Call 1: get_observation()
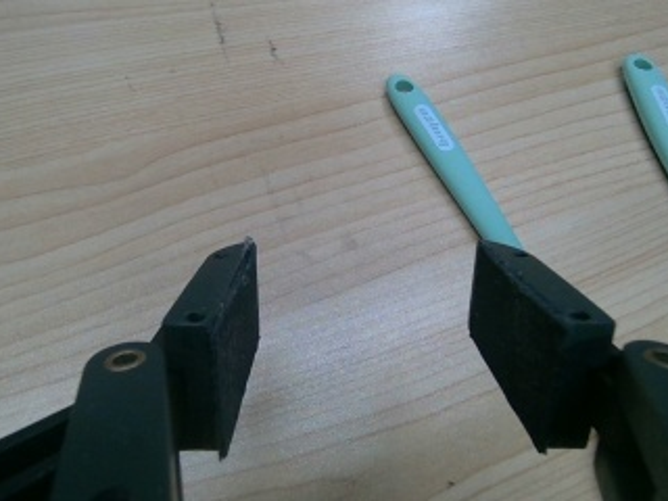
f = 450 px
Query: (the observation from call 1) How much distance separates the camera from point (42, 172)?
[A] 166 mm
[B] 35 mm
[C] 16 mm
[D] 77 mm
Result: A
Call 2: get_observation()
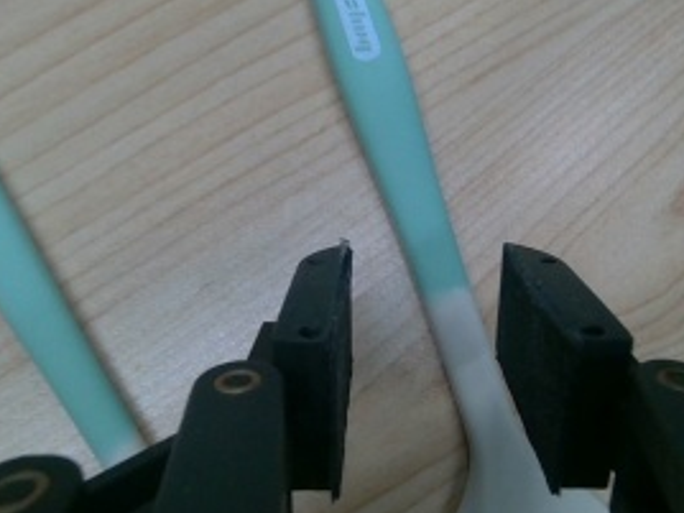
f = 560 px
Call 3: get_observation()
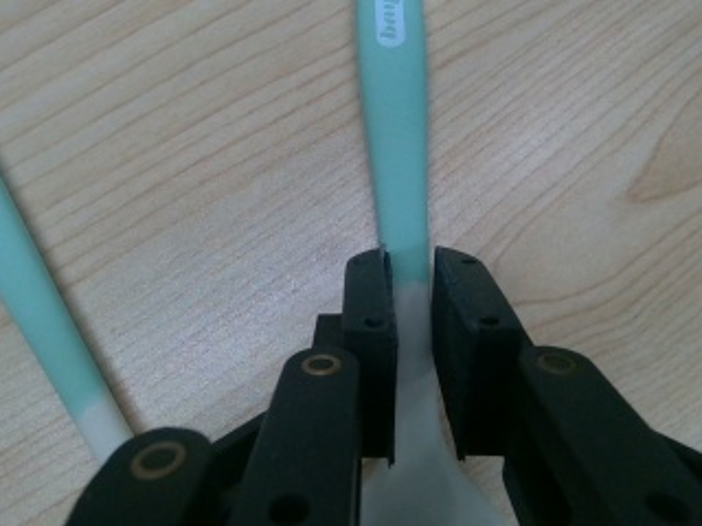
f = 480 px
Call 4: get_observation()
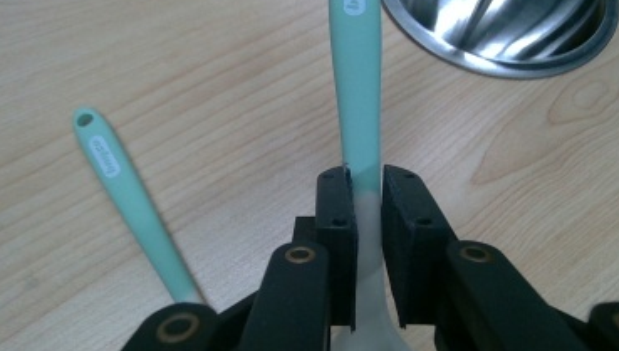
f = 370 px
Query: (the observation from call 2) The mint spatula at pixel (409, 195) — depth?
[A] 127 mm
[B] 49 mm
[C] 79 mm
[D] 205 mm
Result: A
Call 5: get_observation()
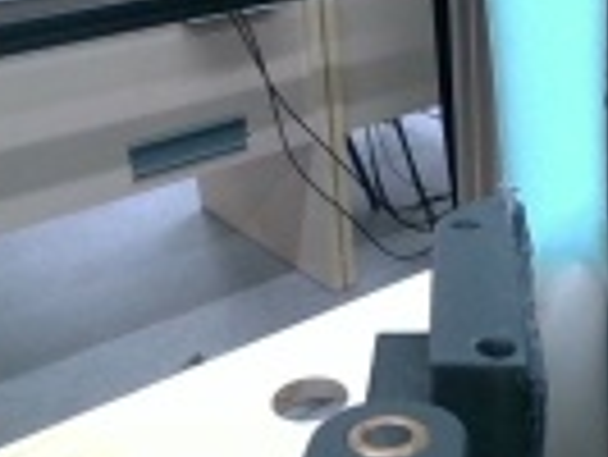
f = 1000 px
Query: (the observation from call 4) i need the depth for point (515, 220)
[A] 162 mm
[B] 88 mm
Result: A
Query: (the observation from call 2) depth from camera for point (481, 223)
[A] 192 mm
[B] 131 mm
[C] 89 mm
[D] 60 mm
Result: B
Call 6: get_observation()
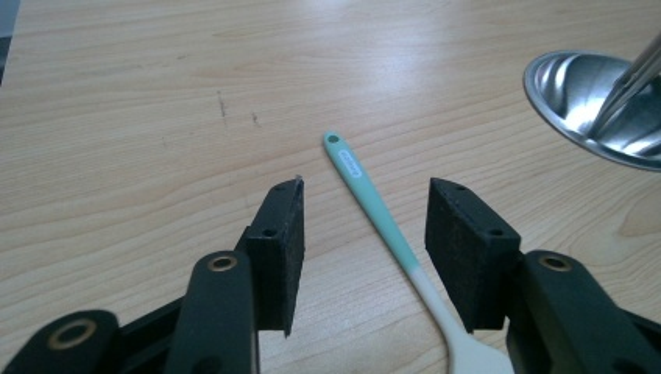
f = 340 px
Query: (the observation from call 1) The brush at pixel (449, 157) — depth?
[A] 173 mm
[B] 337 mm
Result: A
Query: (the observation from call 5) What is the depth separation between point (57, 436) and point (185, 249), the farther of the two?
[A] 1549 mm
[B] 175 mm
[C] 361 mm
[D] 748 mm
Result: A
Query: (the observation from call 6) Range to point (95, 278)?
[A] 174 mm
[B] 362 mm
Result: A
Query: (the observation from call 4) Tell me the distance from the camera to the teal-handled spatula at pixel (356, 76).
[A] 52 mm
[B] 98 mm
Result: B
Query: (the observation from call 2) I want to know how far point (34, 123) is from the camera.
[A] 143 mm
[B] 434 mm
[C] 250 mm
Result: A
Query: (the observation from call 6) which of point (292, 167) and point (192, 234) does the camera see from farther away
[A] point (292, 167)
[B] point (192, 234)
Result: A
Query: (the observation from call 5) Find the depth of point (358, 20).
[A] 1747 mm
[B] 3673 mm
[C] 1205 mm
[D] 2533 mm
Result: A
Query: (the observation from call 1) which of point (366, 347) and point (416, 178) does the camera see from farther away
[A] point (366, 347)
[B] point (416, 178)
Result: B
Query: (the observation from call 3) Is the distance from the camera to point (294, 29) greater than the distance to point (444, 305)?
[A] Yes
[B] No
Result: A
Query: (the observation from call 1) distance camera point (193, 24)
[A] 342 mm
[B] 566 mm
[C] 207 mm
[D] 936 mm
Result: C
